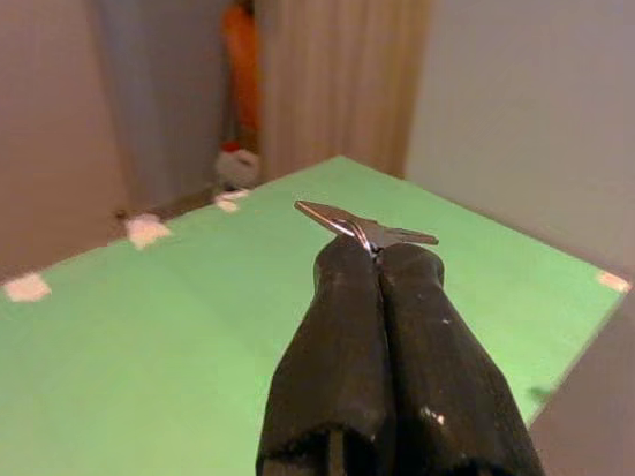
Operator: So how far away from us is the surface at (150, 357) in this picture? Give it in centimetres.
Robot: 40.2
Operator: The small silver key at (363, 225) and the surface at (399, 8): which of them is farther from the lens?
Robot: surface at (399, 8)
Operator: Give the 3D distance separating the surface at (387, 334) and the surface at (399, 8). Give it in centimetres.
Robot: 78.3
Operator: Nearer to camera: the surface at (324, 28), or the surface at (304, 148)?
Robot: surface at (324, 28)
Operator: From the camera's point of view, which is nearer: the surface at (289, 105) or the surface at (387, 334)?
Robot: surface at (387, 334)
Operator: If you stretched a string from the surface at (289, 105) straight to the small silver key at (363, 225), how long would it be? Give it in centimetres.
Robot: 91.7
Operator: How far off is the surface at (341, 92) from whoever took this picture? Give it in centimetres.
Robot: 87.6
